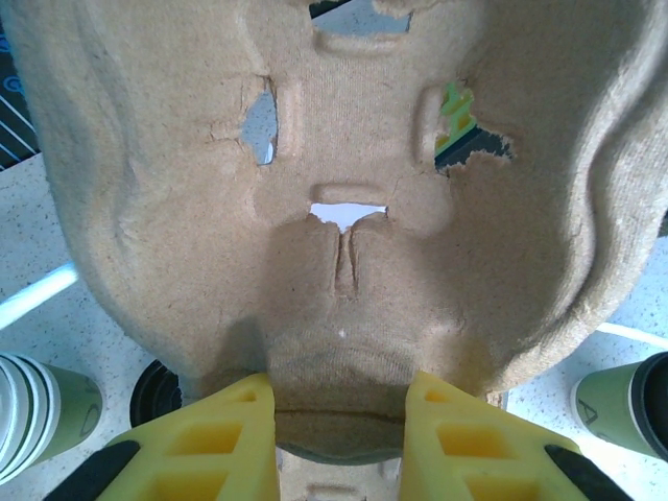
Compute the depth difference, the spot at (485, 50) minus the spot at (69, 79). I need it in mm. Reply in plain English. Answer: About 20 mm.
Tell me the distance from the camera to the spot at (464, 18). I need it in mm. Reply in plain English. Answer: Maybe 85 mm.
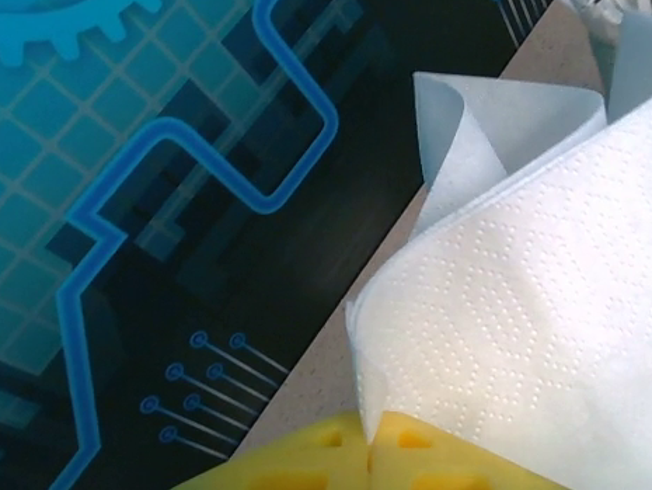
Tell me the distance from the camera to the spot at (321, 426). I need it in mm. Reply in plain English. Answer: Maybe 84 mm.
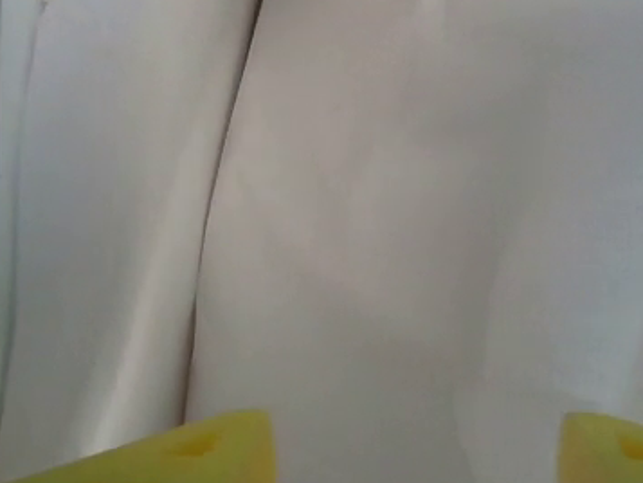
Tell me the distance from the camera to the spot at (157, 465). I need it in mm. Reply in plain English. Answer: Maybe 78 mm.
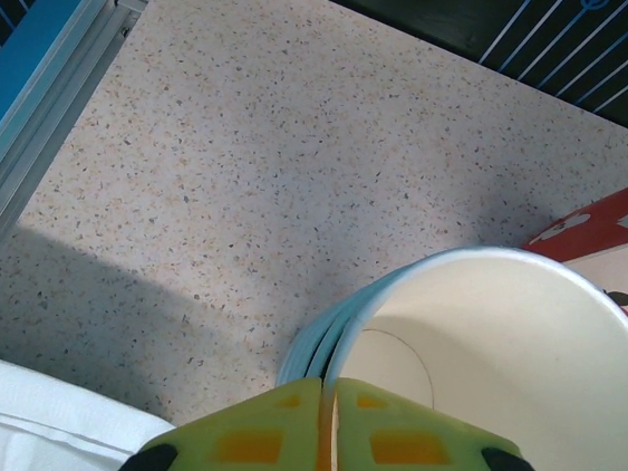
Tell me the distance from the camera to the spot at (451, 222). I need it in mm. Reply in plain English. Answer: Maybe 322 mm.
